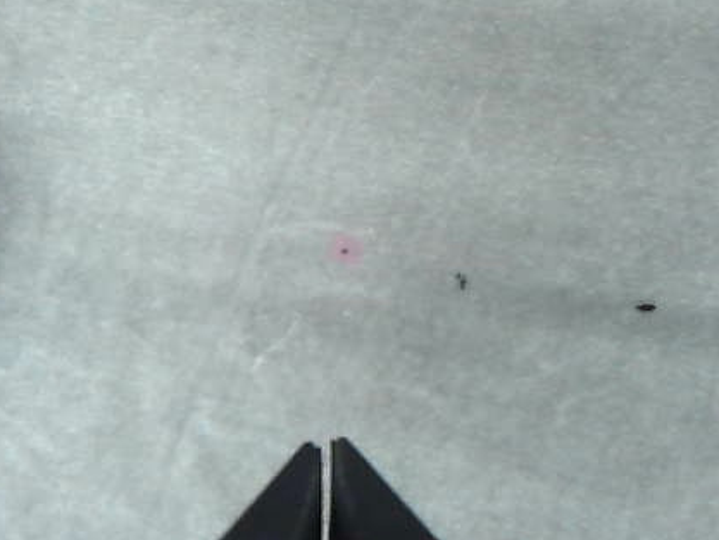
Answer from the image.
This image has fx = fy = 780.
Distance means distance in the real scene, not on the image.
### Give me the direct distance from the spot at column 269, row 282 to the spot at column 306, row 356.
0.026 meters

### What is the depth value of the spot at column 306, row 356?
0.238 meters

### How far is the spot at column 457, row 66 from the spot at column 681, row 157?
0.073 meters

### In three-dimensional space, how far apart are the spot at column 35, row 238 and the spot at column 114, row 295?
0.034 meters

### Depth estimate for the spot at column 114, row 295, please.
0.247 meters

